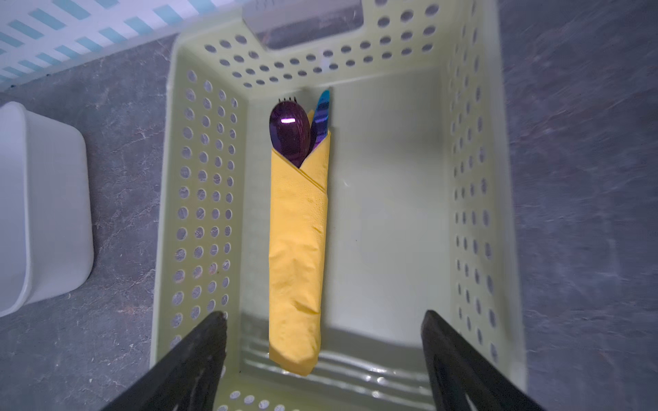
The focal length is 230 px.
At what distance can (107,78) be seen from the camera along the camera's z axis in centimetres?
33.9

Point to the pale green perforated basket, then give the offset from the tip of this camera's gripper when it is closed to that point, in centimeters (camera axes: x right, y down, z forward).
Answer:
(206, 199), offset (-10.0, -4.8, 10.6)

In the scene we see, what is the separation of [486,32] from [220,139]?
0.205 m

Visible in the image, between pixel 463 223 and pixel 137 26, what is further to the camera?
pixel 137 26

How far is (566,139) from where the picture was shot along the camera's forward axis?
16.2 cm

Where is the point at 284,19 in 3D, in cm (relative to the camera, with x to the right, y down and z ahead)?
(-2.8, -11.7, 16.2)

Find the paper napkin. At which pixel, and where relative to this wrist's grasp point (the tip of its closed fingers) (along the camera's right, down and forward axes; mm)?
(297, 241), offset (-21, -14, 106)

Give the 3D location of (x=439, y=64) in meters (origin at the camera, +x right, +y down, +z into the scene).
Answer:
(0.094, -0.100, 0.187)

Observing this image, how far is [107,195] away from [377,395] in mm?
396

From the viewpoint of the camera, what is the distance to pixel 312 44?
17.9cm

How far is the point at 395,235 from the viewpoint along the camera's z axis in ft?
0.624

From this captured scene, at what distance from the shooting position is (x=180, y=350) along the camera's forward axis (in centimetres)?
7.2

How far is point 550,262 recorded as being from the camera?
0.159 meters

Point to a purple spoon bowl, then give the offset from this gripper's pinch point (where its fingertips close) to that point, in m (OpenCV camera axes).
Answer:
(289, 134), offset (-0.030, -0.103, 0.111)

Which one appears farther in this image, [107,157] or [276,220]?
[107,157]

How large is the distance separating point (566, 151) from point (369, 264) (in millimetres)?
160

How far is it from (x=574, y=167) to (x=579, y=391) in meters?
0.138

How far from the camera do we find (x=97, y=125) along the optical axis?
0.337m

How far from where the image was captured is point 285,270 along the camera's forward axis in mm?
201

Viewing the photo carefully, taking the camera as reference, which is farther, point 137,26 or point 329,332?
point 137,26
